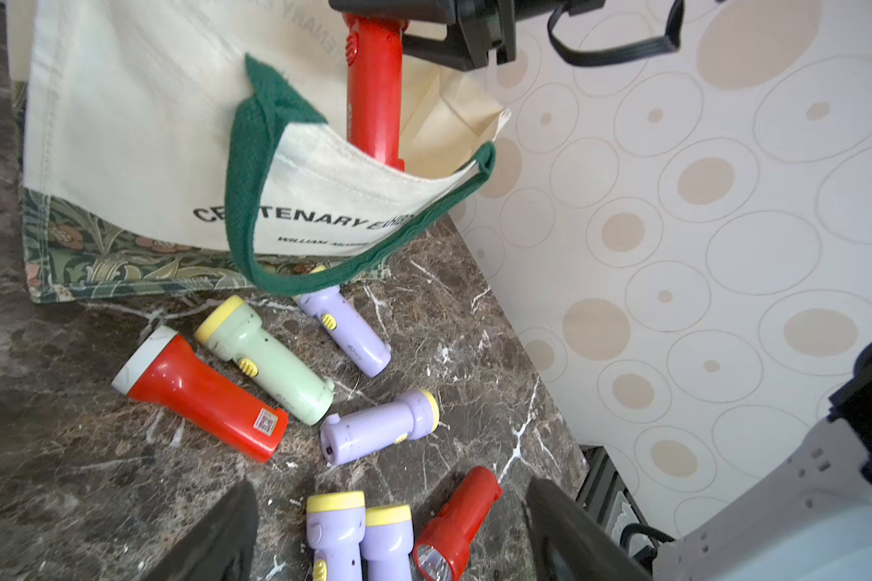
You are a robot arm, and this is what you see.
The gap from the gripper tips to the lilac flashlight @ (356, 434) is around 8 inches.
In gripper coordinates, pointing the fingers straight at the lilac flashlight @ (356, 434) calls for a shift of 1 inch left and 6 inches down.
